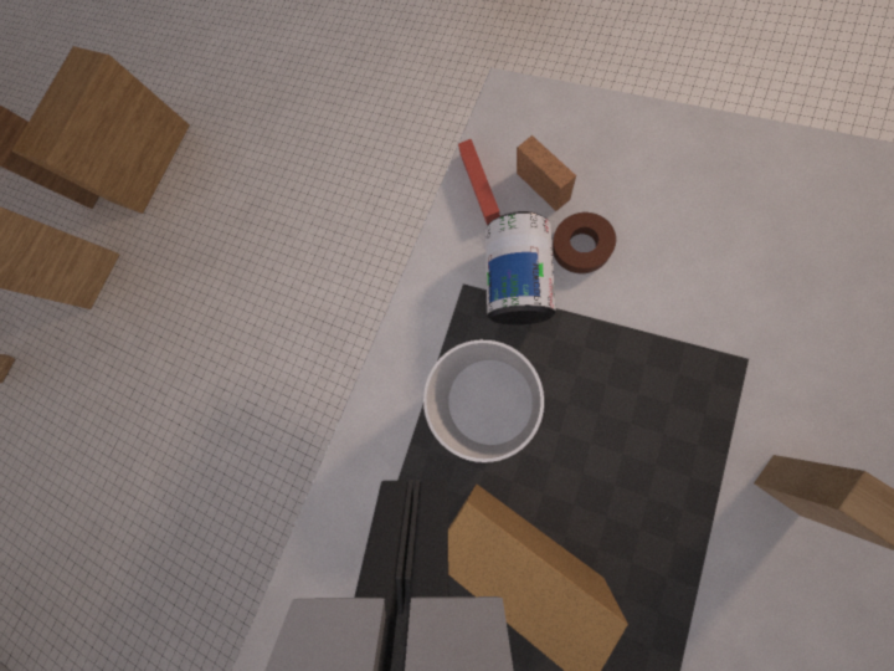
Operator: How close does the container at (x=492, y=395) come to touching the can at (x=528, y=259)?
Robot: Approximately 37 mm.
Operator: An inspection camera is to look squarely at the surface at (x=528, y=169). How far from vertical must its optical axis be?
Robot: Approximately 90 degrees.
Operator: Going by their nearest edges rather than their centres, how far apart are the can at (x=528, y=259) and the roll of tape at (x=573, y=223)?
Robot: Approximately 9 mm.
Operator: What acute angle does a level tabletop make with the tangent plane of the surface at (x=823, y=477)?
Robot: Approximately 90 degrees.
